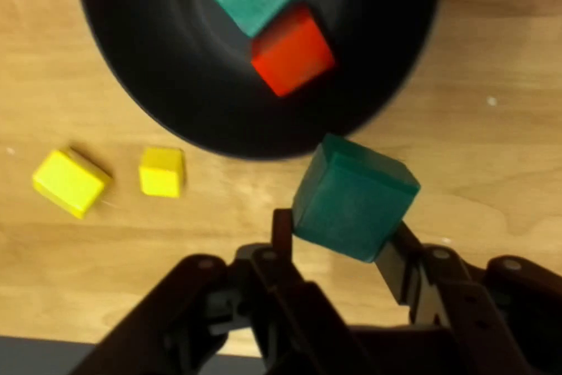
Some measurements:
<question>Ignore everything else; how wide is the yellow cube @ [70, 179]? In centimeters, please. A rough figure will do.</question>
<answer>4 cm</answer>
